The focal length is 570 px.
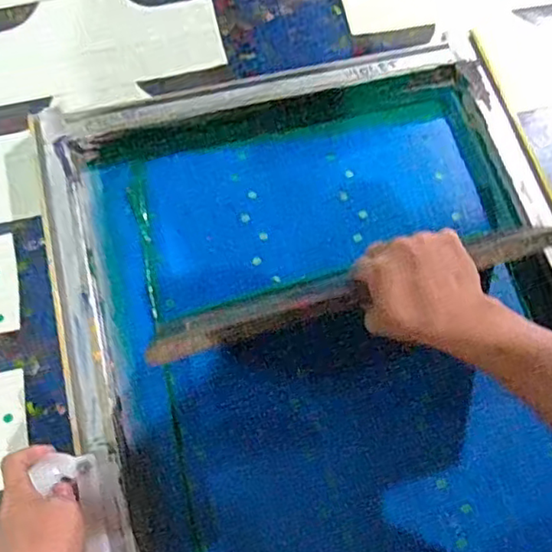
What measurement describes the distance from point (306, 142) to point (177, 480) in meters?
0.424

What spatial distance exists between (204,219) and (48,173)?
175mm

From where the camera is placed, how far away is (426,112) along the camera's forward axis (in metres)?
0.737

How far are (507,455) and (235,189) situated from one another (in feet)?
1.368

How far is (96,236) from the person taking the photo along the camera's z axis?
0.674 metres

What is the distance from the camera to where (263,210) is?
0.681 meters

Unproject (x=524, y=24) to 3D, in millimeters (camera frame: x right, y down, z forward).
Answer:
(325, -306, 811)

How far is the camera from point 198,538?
1.565 ft

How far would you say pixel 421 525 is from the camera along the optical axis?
470mm

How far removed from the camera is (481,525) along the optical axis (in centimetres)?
46.4

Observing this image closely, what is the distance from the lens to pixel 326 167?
0.710m

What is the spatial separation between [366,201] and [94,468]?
0.410 metres

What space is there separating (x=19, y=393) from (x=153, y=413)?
138 mm

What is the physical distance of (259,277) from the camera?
25.00 inches

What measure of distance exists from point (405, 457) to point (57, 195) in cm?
46.6

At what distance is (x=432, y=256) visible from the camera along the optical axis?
473 millimetres

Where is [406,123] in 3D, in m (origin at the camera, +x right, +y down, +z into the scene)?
(0.161, -0.170, 0.737)

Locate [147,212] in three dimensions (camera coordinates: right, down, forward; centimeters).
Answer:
(-14.0, -6.0, 69.6)
